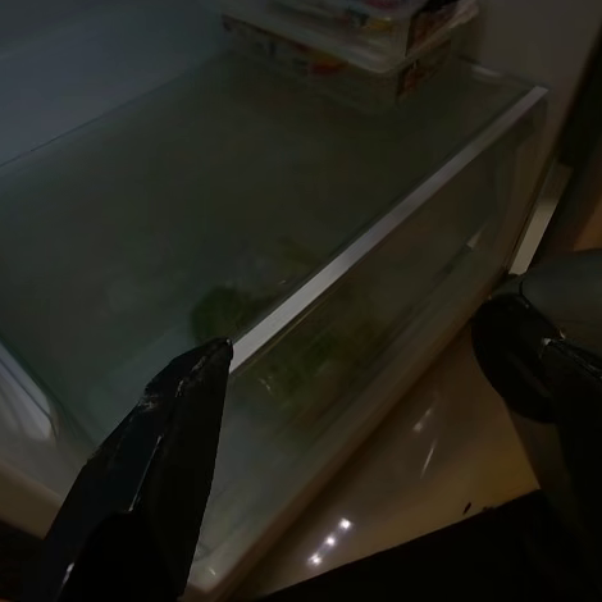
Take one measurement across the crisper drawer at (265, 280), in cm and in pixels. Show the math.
Real size ≈ 42.1 cm
Edges: (87, 125), (397, 396)
Apparent size = √((397 − 87)² + (396 − 125)²) = 412 px
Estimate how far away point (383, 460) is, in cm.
63.3
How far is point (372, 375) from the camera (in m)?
0.57
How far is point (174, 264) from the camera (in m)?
0.40
